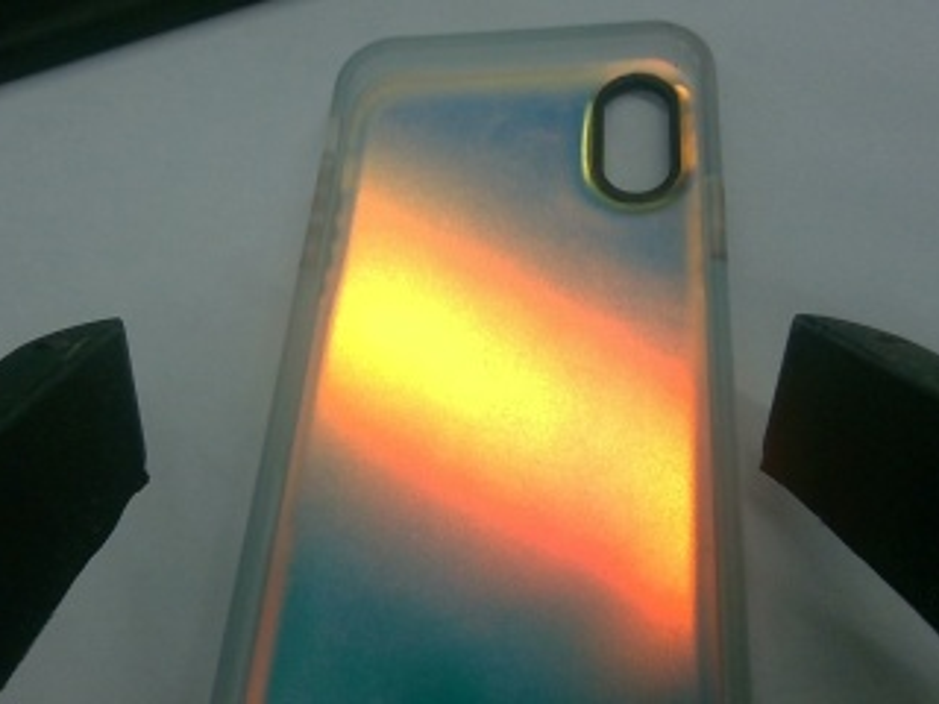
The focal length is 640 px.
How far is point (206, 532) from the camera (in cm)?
11.0
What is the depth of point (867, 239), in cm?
11.0
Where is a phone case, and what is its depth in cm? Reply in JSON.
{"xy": [491, 544], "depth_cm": 10.2}
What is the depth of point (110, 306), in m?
0.131
